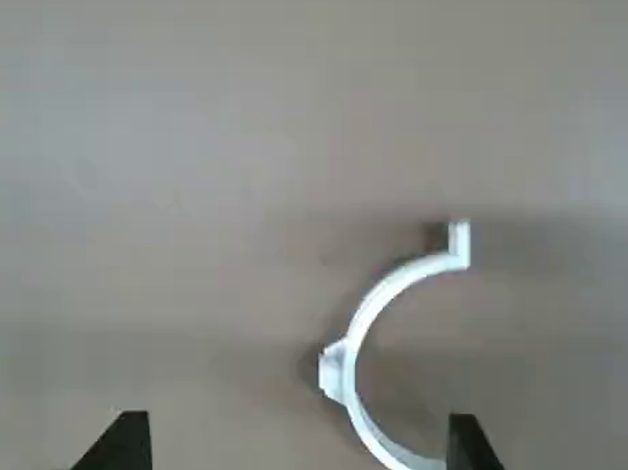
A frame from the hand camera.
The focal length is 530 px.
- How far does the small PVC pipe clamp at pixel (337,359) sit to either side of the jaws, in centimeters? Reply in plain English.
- Taken left-right from the claw, the small PVC pipe clamp at pixel (337,359) is located 1.0 cm to the right.
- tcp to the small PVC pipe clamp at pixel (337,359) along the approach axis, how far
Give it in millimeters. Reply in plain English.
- For the fingertips to be even with the small PVC pipe clamp at pixel (337,359), the arm must advance 106 mm.
